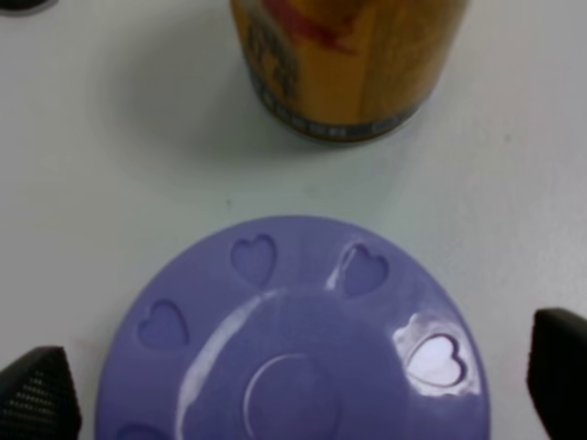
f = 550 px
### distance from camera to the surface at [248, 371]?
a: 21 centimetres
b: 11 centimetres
b

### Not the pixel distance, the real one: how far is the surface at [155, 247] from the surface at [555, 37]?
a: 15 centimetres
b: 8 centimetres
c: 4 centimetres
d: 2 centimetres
a

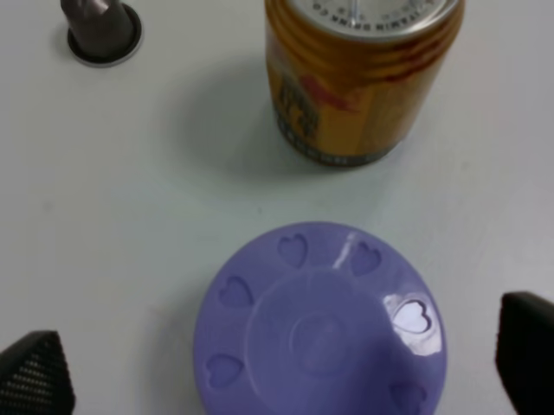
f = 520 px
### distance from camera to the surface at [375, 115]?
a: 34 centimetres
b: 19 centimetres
b

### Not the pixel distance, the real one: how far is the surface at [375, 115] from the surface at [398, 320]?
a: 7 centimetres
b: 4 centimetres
a

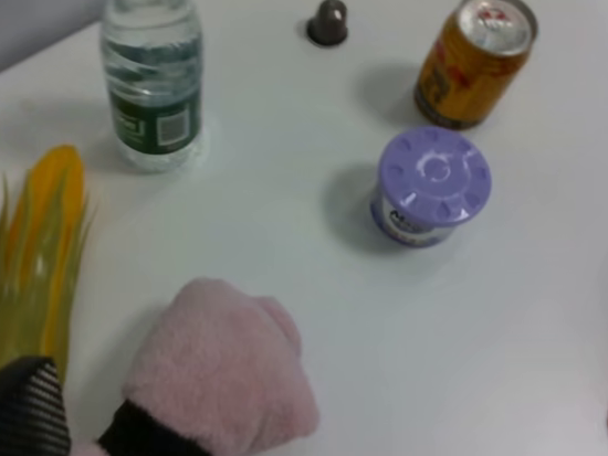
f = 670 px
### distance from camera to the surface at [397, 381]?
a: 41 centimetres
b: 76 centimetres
a

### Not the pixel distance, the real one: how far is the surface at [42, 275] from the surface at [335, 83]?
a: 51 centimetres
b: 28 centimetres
b

